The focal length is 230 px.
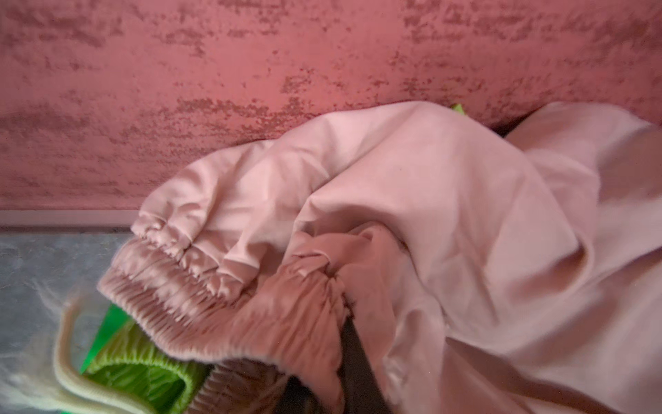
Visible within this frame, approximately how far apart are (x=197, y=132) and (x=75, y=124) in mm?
86

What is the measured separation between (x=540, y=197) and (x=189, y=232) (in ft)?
0.594

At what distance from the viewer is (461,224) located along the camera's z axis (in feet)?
0.403

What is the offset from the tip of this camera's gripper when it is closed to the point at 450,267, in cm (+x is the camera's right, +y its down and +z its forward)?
(6.8, -1.7, 3.2)

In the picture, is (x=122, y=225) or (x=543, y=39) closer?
(x=543, y=39)

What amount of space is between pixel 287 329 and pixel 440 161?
108 millimetres

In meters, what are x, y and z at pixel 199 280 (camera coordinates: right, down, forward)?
(-0.066, 0.038, 0.120)

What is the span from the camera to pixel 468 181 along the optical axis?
12.2 centimetres

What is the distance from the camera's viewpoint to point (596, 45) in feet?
0.406

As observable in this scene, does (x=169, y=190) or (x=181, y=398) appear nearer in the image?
(x=181, y=398)

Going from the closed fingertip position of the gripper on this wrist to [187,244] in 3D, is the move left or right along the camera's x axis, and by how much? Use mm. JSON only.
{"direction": "left", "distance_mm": 76}

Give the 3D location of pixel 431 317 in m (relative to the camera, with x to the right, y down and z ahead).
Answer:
(0.057, 0.060, 0.127)

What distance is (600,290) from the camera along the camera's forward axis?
122 mm

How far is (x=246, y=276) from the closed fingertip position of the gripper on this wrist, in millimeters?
55

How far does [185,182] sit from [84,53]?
7.9cm

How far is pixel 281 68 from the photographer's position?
5.20 inches

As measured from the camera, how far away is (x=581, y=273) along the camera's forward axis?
0.109 meters

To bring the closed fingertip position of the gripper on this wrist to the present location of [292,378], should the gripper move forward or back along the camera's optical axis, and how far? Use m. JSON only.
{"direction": "back", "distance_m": 0.029}

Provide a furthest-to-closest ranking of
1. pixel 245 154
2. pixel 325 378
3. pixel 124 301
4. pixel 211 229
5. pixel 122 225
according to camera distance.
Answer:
pixel 122 225, pixel 245 154, pixel 211 229, pixel 124 301, pixel 325 378

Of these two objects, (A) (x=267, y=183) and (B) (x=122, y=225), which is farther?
(B) (x=122, y=225)

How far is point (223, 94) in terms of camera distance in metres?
0.146

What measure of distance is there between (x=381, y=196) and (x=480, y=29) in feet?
0.302

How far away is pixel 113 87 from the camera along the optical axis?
0.466 feet

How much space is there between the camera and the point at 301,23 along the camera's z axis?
0.372 feet

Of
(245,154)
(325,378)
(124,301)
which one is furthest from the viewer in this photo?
(245,154)

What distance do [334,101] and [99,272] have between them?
0.286 metres

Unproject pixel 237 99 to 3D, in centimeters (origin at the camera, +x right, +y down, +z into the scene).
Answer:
(-5.8, -6.1, 14.9)
